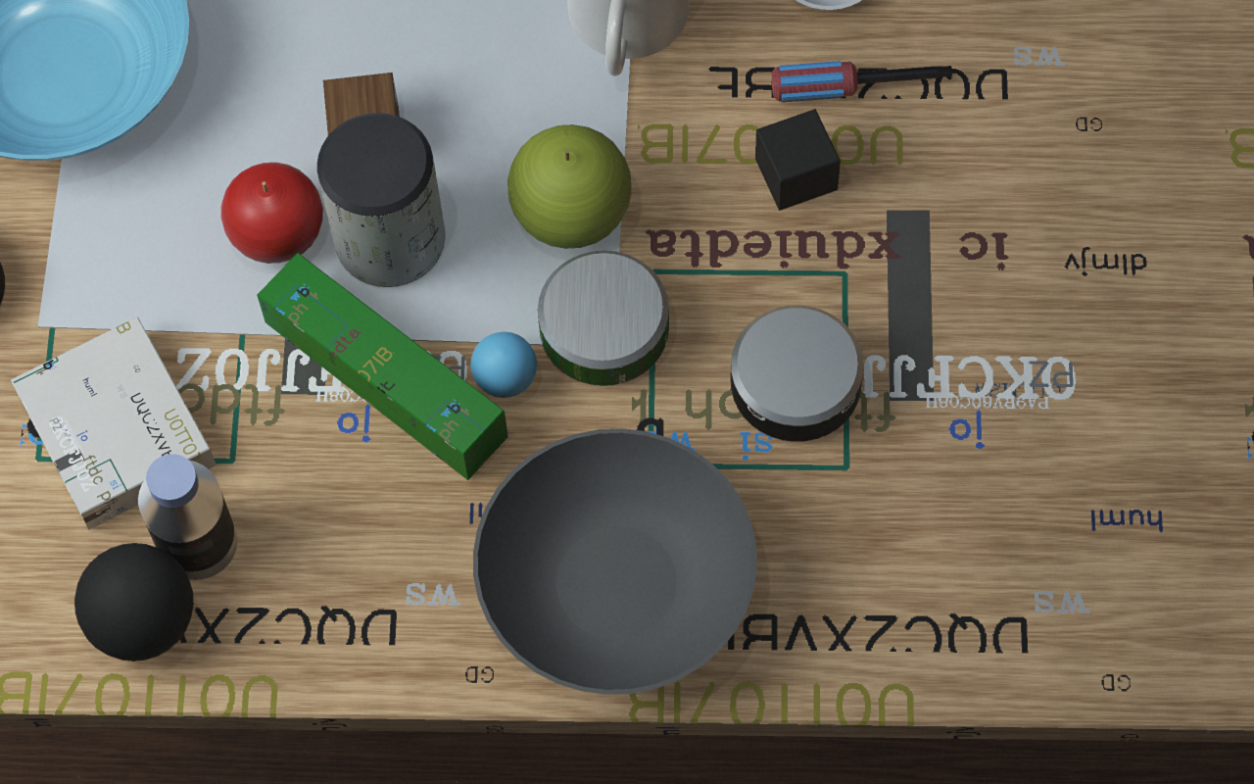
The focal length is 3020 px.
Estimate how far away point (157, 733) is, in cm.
252.2
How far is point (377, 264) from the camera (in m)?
1.960
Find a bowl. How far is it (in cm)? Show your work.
Pixel: (614, 561)
Endpoints: (473, 561), (756, 561)
Size in pixels = 756 - 473 = 283 px
Physical size: about 17.6 cm
Distance from the camera = focal length * physical size / size in pixels = 3020 * 17.6 / 283 = 187.8 cm
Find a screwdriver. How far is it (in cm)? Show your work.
Pixel: (839, 79)
Endpoints: (772, 84), (951, 70)
Size in pixels = sqrt((951 - 772)^2 + (84 - 70)^2) = 180 px
Physical size: about 12.3 cm
Distance from the camera = focal length * physical size / size in pixels = 3020 * 12.3 / 180 = 206.4 cm
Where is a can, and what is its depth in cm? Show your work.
Pixel: (796, 373)
Endpoints: (797, 305), (797, 441)
Size in pixels = 441 - 305 = 136 px
Physical size: about 8.9 cm
Distance from the camera = focal length * physical size / size in pixels = 3020 * 8.9 / 136 = 197.6 cm
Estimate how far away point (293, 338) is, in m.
1.967
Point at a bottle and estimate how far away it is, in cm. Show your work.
Pixel: (188, 515)
Endpoints: (149, 531), (224, 501)
Size in pixels = sqrt((224 - 149)^2 + (531 - 501)^2) = 81 px
Physical size: about 4.9 cm
Distance from the camera = focal length * physical size / size in pixels = 3020 * 4.9 / 81 = 182.7 cm
